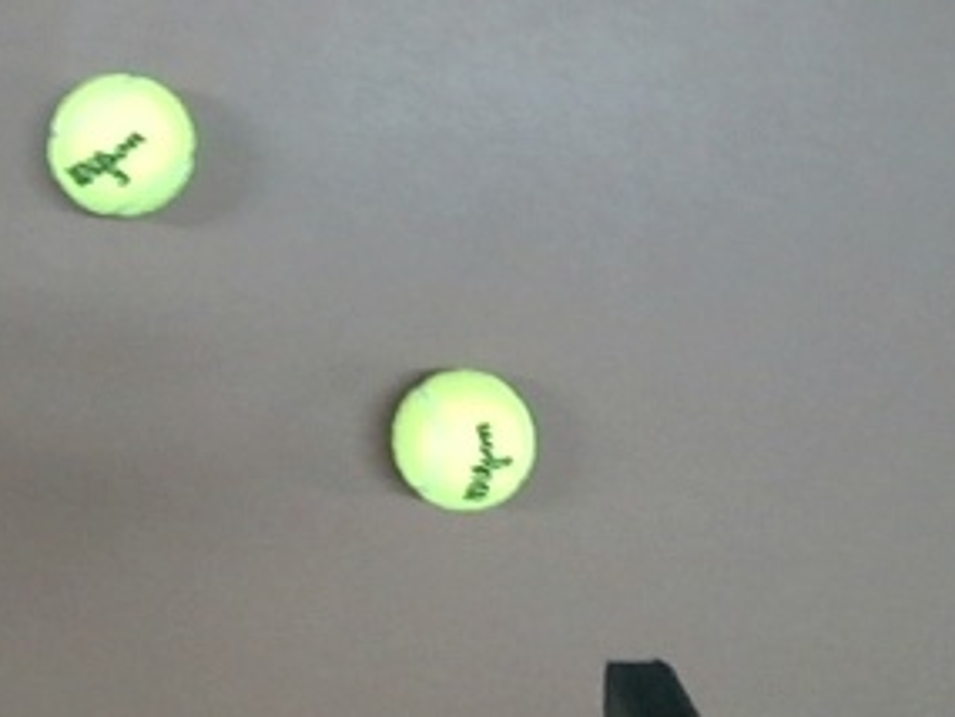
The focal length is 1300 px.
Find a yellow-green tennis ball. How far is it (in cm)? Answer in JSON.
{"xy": [118, 135], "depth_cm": 60.4}
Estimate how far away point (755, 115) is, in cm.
66.7
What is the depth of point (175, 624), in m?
0.675
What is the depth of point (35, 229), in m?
0.663
